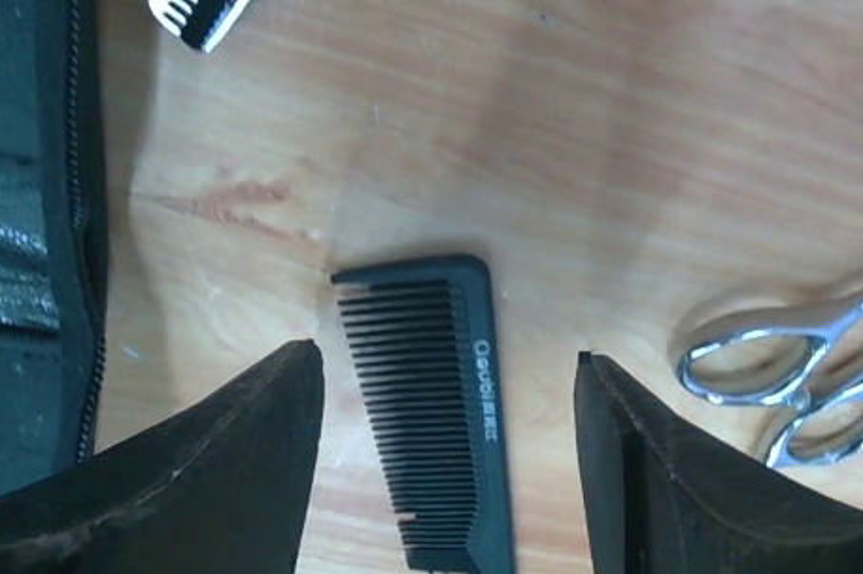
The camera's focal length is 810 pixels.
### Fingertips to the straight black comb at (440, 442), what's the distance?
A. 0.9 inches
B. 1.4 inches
B

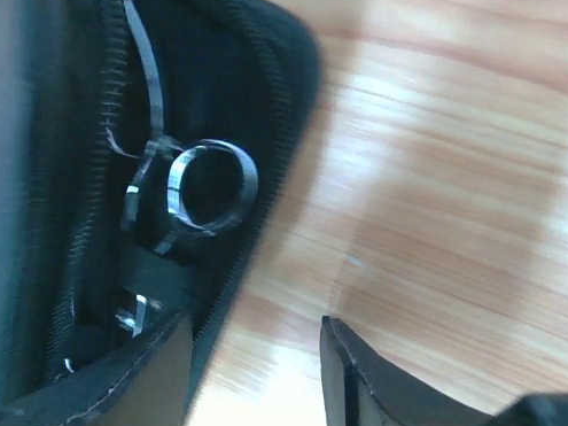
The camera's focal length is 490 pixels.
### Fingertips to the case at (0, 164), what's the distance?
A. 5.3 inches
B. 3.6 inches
B

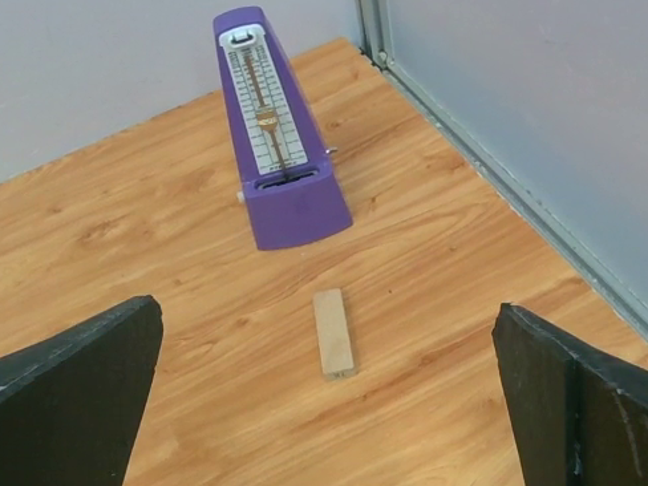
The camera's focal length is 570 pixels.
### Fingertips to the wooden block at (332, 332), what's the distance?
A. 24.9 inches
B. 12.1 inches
B

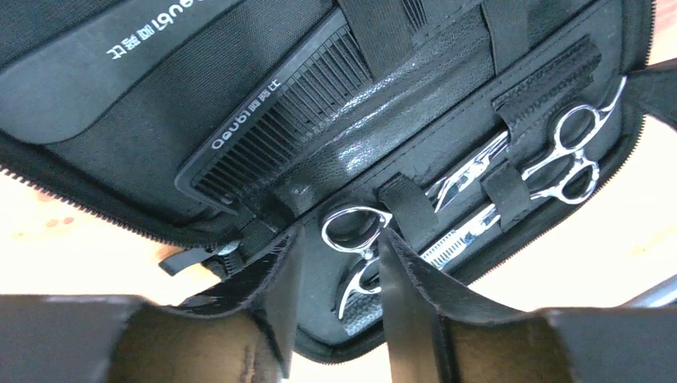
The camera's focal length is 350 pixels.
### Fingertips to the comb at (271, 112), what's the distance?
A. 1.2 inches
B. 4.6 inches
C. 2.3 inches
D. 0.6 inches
C

